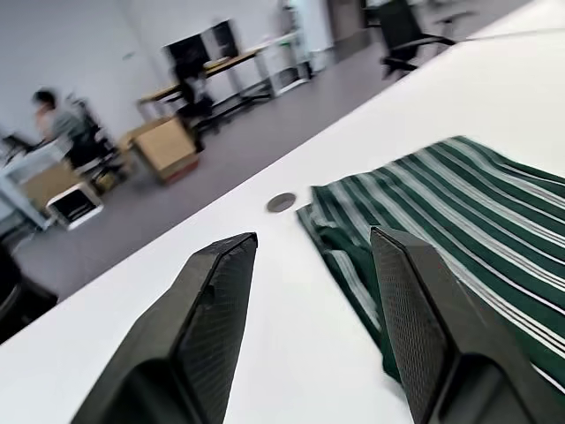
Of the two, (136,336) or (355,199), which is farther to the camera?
(355,199)

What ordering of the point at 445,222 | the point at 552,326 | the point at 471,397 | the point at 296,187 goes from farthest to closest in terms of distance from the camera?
the point at 296,187 → the point at 445,222 → the point at 552,326 → the point at 471,397

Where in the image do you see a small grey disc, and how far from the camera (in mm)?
(282,202), 416 mm

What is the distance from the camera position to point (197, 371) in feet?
0.190

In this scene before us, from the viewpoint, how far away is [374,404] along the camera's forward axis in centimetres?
18.8

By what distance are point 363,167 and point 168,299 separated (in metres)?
0.392

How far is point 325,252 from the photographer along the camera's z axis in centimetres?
30.3

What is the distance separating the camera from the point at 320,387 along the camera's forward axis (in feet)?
0.676

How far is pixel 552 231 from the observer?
231 mm

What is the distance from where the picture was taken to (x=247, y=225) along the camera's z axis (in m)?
0.401

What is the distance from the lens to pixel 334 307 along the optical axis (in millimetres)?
250

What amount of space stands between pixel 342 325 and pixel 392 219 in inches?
5.41

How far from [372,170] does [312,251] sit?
16.5 centimetres

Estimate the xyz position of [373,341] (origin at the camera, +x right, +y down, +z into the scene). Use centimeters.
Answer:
(6.7, 9.4, 21.9)

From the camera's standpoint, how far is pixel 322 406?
0.196 m

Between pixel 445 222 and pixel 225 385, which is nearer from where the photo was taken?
pixel 225 385

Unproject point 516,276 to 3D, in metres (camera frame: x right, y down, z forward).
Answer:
(0.180, 0.041, 0.215)

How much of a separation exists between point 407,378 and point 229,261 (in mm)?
57
